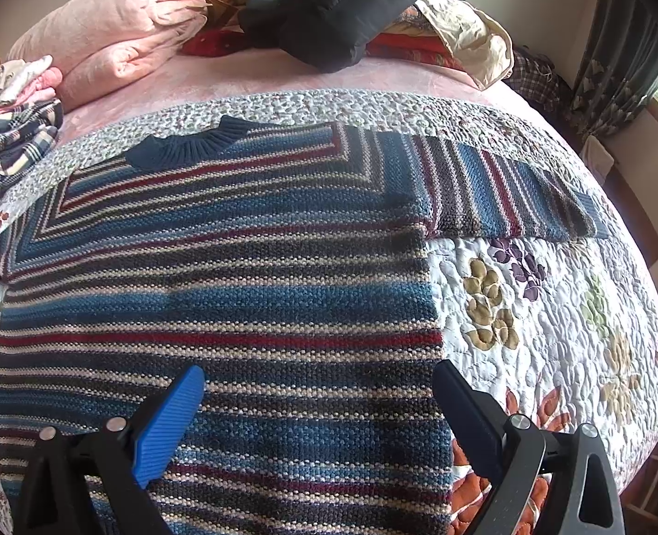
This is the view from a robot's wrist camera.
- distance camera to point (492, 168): 12.4 inches
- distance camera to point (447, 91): 18.3 inches
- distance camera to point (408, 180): 11.3 inches
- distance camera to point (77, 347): 7.0 inches
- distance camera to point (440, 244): 10.4 inches
